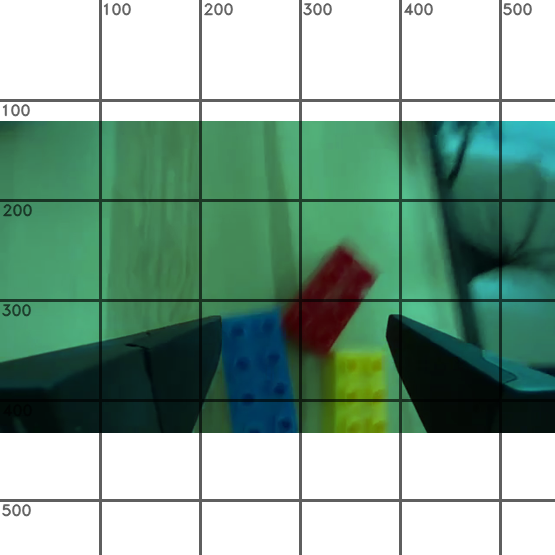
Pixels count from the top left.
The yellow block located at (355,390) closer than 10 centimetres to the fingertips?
yep
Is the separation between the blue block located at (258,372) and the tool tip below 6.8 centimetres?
yep
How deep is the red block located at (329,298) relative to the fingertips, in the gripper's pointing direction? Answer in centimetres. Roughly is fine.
Something like 5 centimetres.
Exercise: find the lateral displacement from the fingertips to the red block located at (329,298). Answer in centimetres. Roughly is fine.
That's 2 centimetres right.
